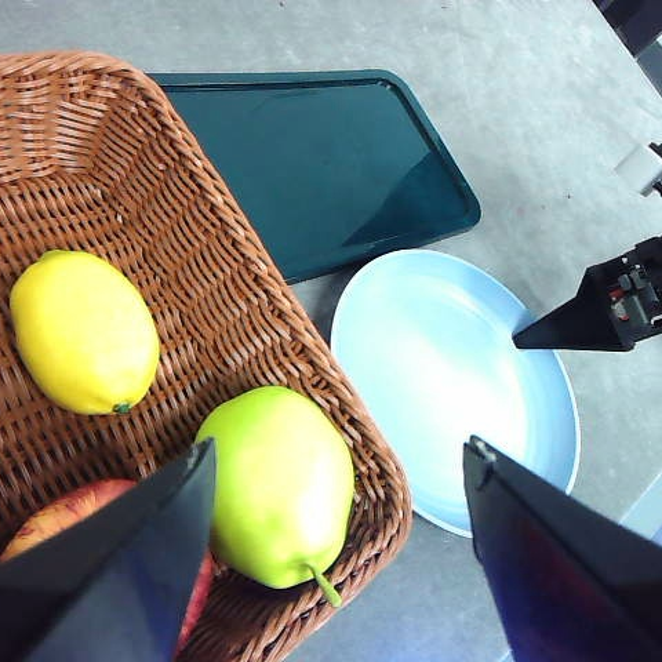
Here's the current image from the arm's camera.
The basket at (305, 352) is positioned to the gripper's left.
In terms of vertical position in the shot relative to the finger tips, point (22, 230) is further up.
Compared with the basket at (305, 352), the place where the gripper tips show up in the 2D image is lower.
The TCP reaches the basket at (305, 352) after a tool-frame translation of 1.8 cm left, 4.8 cm down and 17.5 cm forward.
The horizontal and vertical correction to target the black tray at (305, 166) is 2.6 cm left and 2.6 cm up.
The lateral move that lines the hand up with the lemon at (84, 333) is 10.5 cm left.
